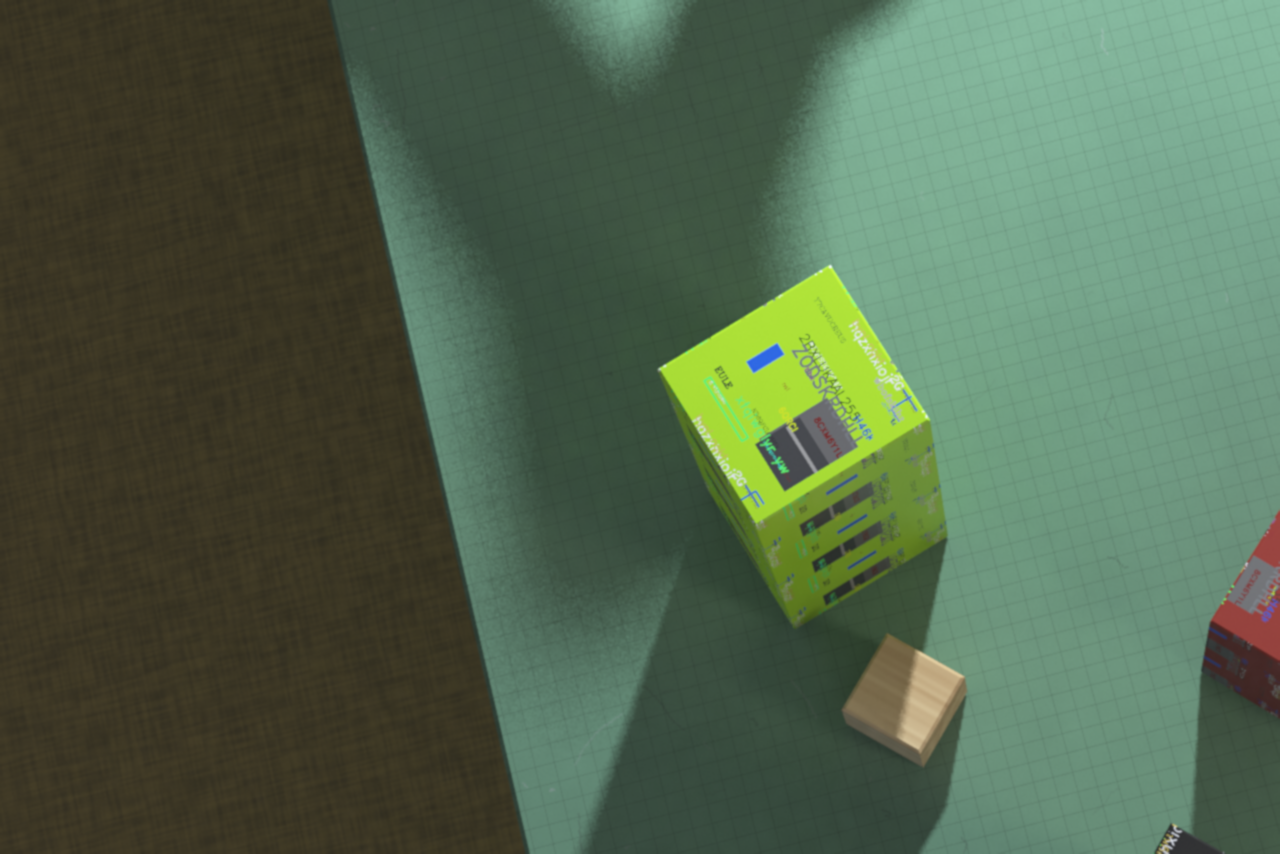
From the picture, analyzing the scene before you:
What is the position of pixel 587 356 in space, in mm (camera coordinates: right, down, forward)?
(-22, -29, 1566)

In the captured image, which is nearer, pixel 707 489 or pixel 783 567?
pixel 783 567

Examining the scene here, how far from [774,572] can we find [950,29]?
0.944 ft

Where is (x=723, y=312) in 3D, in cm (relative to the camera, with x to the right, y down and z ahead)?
(3.5, -4.8, 156.4)

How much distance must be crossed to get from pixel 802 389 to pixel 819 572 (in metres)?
0.132

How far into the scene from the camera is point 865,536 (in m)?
1.449

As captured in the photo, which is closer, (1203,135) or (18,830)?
(1203,135)

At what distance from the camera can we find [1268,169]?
5.093 feet

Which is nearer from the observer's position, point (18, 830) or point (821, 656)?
point (821, 656)

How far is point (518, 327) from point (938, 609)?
213 mm

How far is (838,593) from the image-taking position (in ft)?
4.962

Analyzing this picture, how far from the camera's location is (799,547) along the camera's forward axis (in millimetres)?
1405

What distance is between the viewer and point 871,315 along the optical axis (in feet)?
5.106

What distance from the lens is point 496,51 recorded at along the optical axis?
1603 millimetres

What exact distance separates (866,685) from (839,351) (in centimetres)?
18.6

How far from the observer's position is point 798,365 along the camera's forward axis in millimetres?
1351

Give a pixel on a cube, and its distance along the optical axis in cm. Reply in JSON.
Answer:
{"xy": [904, 700], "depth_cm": 148.0}

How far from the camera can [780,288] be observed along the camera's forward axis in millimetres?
1564
